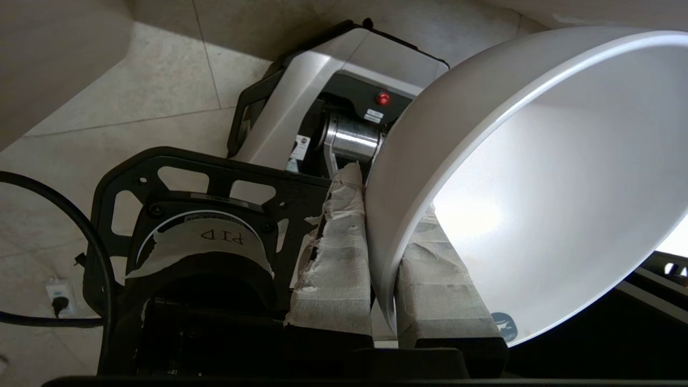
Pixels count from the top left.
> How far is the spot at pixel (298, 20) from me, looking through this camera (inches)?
34.0 in
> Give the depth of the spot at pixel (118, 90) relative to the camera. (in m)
0.838 m
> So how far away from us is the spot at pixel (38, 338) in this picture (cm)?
116.5 cm
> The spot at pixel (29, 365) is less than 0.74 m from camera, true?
no
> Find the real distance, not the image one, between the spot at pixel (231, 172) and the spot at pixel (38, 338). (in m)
1.403 m
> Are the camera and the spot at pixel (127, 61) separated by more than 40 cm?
yes
